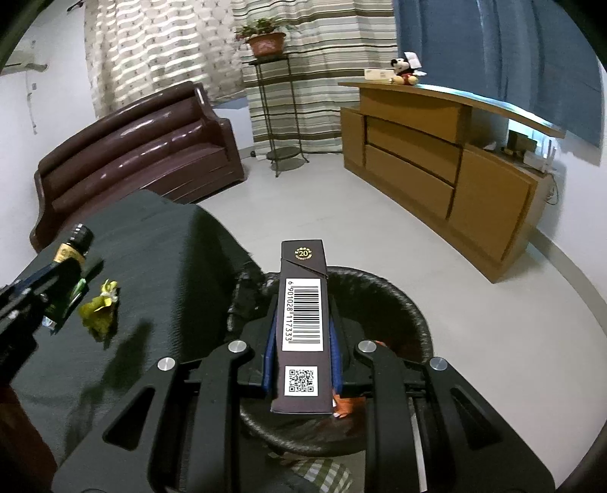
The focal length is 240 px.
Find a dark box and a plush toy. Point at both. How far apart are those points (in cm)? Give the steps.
Dark box: at (304, 387), depth ≈ 7.1 cm
Plush toy: at (405, 67), depth ≈ 88.2 cm
Difference in the image plane ≈ 112.1 cm
Depth difference = 88.2 - 7.1 = 81.1 cm
Total distance = √(difference in the image plane² + depth difference²) = √(112.1² + 81.1²) = 138.4 cm
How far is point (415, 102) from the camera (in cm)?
76.3
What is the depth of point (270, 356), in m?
0.07
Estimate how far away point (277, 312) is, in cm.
9.8
